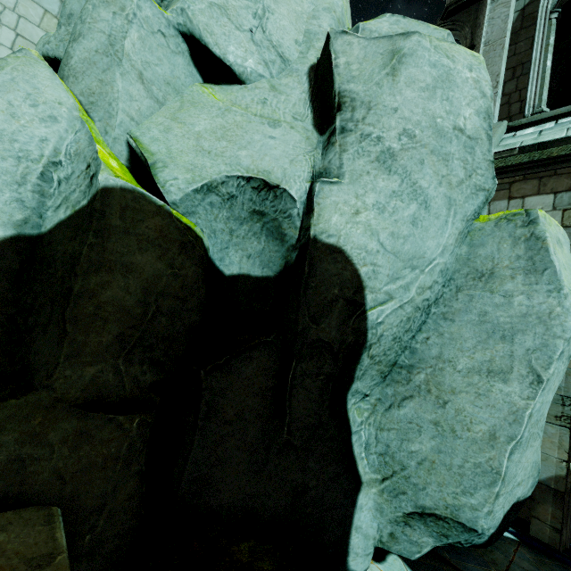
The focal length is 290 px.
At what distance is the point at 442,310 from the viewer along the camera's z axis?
3010 mm

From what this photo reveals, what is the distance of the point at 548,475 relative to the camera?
13.6ft

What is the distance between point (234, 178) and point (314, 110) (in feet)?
4.49

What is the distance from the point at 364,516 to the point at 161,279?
300cm

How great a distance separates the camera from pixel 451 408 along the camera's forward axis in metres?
2.77

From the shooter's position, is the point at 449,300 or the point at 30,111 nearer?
the point at 30,111

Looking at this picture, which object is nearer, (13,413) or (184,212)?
(13,413)

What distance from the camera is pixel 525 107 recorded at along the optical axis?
243 inches

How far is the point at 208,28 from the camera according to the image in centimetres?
304

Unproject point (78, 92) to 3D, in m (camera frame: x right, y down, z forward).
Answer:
(-1.92, -1.79, 2.64)

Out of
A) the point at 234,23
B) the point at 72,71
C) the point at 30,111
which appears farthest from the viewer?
the point at 234,23

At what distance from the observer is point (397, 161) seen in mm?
2828

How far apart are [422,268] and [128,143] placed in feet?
10.3

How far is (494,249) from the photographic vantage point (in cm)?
297

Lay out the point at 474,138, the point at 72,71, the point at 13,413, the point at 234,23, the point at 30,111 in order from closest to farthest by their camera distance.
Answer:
the point at 13,413, the point at 30,111, the point at 72,71, the point at 474,138, the point at 234,23

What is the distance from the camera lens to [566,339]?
2.55 metres

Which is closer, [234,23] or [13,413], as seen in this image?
[13,413]

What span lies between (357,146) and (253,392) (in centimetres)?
258

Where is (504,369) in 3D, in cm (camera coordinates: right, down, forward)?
(204, 79, 266)

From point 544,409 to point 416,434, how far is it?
1189 millimetres

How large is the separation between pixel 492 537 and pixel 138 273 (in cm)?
394

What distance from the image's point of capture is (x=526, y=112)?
20.2ft

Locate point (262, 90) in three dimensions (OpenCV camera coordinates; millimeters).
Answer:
(-264, -2259, 3309)
